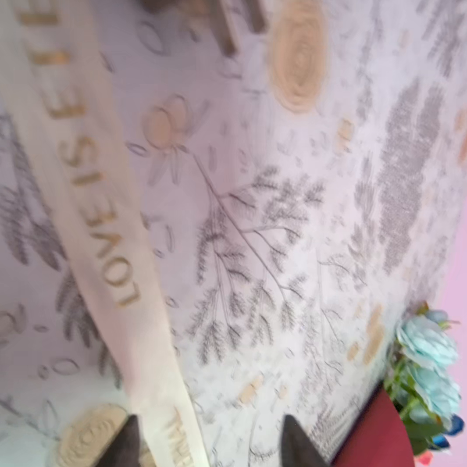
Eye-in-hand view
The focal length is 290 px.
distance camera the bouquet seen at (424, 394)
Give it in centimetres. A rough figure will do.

34 cm

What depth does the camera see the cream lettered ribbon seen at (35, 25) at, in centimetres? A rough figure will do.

6 cm

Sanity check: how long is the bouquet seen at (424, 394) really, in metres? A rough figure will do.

0.16 m

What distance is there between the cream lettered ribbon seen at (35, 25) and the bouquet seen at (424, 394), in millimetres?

435 mm

